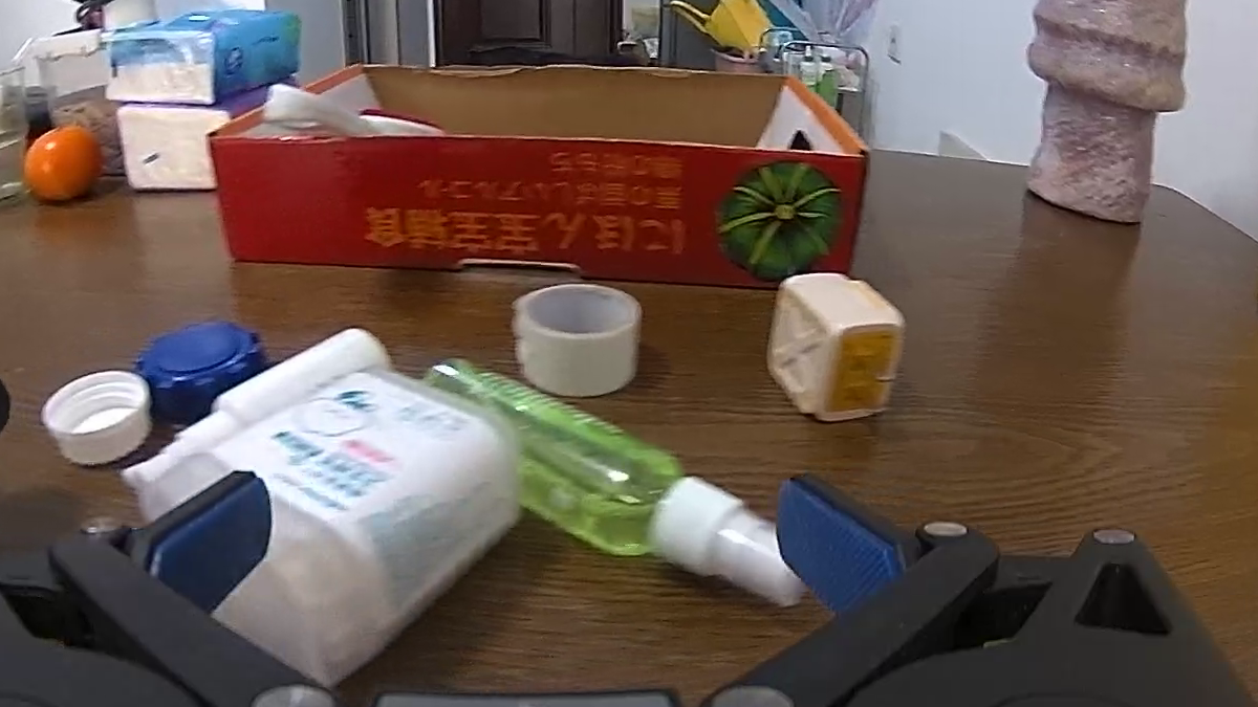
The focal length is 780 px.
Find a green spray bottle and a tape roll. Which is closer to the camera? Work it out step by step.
Green spray bottle: pixel (588, 462), depth ~ 20.5 cm
Tape roll: pixel (578, 341), depth ~ 27.6 cm
Compare the depths: 20.5 < 27.6
Closer: green spray bottle
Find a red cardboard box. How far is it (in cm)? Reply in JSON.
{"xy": [541, 211], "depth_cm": 36.4}
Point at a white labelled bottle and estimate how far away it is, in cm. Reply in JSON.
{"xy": [368, 483], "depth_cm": 17.4}
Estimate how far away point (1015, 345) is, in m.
0.310
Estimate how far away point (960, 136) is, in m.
1.328
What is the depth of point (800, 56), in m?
1.822
